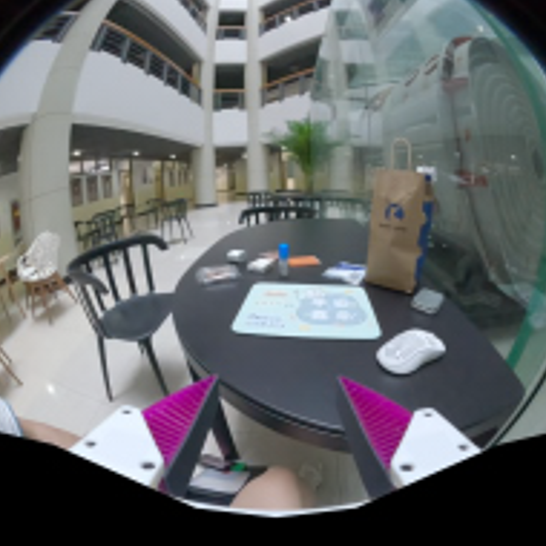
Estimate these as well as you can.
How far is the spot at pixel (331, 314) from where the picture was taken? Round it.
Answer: Approximately 47 centimetres.
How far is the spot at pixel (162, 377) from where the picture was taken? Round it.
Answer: Approximately 102 centimetres.
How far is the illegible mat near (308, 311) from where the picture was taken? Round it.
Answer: Approximately 48 centimetres.
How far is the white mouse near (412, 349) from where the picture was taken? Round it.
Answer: Approximately 31 centimetres.
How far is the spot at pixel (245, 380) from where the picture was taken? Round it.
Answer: Approximately 31 centimetres.
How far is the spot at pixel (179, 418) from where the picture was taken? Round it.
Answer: Approximately 10 centimetres.
